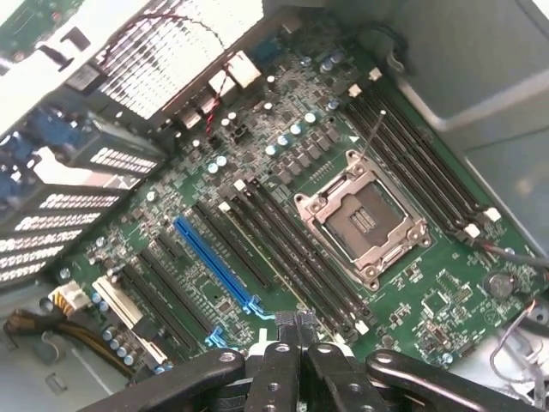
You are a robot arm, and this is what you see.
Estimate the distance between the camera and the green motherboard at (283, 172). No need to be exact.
27 cm
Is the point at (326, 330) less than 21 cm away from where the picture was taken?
no
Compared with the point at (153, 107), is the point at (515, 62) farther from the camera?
no
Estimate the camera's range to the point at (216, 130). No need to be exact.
28 cm
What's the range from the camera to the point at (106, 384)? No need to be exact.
26 cm
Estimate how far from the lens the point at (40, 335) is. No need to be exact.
24 cm
